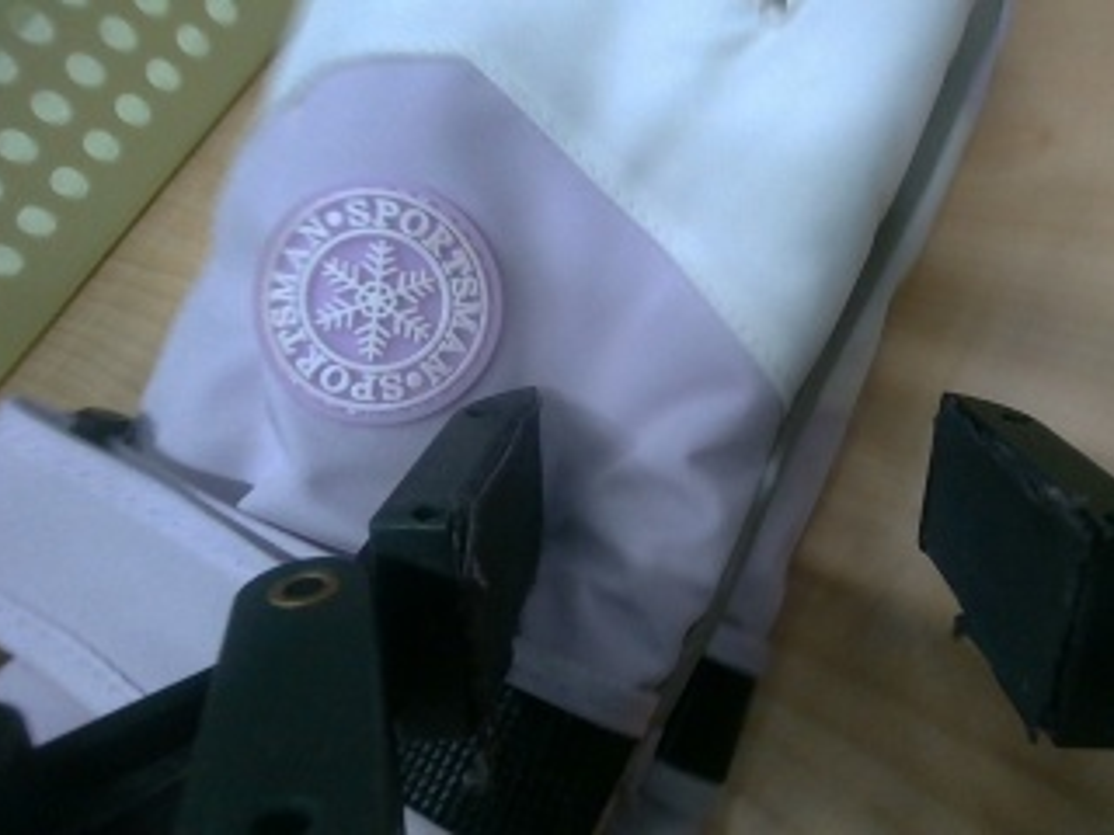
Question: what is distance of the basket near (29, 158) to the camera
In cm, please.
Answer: ~22.1 cm

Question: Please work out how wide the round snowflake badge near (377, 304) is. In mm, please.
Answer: ~29 mm

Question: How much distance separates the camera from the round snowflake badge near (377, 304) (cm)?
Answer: ~9.5 cm

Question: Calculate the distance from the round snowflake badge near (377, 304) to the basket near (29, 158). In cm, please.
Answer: ~20.5 cm

